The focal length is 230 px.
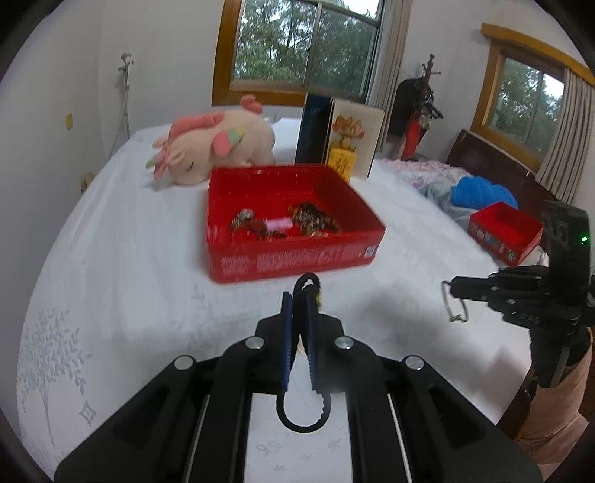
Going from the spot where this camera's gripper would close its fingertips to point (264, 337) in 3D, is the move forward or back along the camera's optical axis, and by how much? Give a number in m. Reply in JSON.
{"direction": "back", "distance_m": 0.046}

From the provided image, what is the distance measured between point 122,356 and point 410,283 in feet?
1.364

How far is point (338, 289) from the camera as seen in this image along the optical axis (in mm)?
306

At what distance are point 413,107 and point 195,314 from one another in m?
2.632

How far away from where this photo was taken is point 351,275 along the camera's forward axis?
0.329 meters

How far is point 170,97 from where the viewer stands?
4.214ft

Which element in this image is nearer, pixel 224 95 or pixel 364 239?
pixel 364 239

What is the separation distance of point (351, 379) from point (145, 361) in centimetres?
24.2

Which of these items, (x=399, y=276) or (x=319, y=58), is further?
(x=319, y=58)

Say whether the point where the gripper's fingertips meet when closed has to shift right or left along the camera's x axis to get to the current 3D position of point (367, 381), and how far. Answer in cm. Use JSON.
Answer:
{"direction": "right", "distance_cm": 2.2}

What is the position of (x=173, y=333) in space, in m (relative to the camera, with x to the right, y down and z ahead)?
(-0.145, 0.104, 0.222)

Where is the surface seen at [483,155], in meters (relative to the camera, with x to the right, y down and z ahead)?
(2.111, -1.018, 1.820)

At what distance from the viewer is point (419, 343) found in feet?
0.813

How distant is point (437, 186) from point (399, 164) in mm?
1087

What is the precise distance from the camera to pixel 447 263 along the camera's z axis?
1.233ft

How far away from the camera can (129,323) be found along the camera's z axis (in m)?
0.216

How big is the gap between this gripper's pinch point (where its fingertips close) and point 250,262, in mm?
156

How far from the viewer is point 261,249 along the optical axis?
0.267 meters

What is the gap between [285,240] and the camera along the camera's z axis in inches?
10.55

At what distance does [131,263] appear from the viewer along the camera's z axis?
11.19 inches

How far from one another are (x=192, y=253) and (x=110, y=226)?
0.717ft

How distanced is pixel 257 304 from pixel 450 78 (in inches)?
123.08

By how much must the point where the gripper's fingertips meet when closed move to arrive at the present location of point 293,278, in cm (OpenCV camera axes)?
(-0.7, 1.2, 18.1)

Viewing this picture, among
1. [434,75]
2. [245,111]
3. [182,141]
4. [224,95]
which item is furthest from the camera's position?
[434,75]

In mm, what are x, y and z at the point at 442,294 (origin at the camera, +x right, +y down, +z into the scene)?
(236, 82, 314)

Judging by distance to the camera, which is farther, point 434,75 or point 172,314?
point 434,75

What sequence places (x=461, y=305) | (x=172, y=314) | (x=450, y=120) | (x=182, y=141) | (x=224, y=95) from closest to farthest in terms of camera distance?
(x=172, y=314) < (x=461, y=305) < (x=182, y=141) < (x=224, y=95) < (x=450, y=120)
